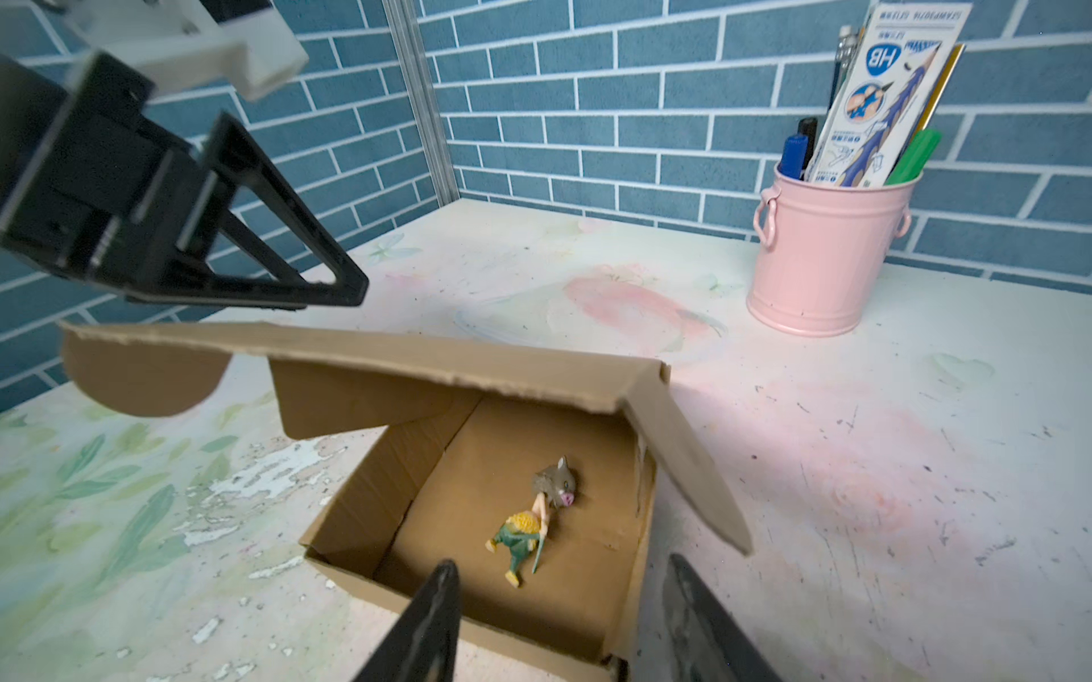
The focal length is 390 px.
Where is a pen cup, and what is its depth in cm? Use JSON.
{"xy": [828, 231], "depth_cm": 28.6}
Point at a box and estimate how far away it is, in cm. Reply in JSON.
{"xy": [570, 616], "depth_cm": 19.0}
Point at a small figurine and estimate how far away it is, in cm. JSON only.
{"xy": [521, 533], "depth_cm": 21.1}
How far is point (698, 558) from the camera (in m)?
0.208
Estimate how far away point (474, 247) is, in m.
0.570
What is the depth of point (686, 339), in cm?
35.3
